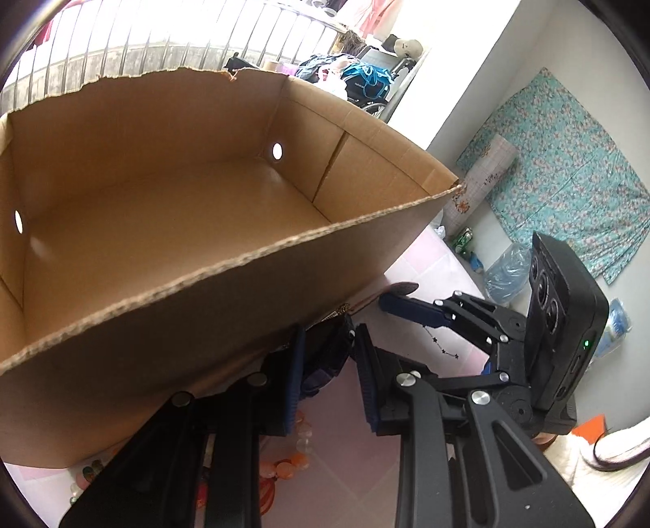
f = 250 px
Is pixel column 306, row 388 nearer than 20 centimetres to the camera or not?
yes
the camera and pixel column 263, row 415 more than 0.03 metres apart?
yes
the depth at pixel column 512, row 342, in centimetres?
approximately 13.6 centimetres
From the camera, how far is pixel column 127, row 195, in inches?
approximately 6.9 inches
